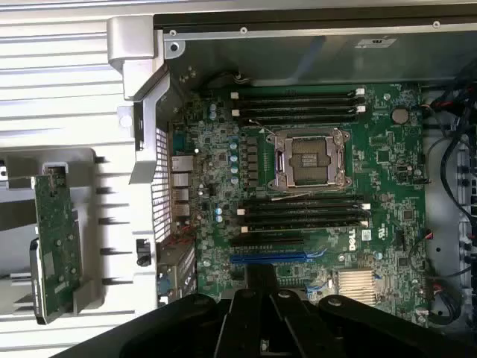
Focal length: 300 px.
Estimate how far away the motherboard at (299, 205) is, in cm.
36.5
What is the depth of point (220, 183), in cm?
35.7
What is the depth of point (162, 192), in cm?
29.5
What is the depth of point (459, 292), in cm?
36.5
